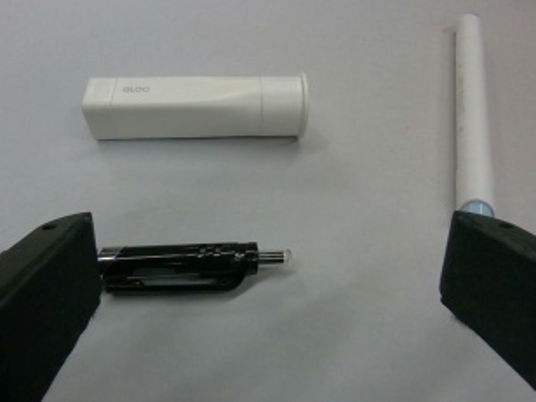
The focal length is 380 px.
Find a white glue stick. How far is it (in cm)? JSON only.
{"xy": [192, 108], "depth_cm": 15.0}
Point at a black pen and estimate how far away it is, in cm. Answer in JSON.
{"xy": [192, 268], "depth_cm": 12.2}
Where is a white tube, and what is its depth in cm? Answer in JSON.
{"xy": [470, 113], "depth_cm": 17.4}
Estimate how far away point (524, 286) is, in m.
0.070
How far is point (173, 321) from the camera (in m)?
0.121
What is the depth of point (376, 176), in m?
0.159
